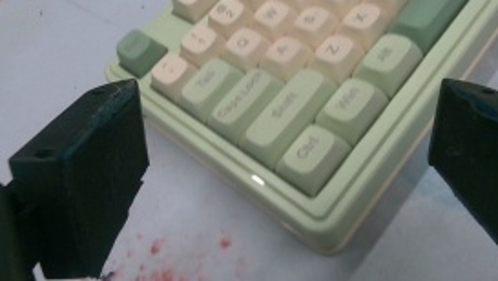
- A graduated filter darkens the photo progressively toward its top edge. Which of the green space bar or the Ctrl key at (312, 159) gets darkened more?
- the green space bar
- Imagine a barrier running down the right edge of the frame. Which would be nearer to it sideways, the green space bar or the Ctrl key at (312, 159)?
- the green space bar
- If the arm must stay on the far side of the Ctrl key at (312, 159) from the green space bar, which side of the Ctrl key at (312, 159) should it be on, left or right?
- left
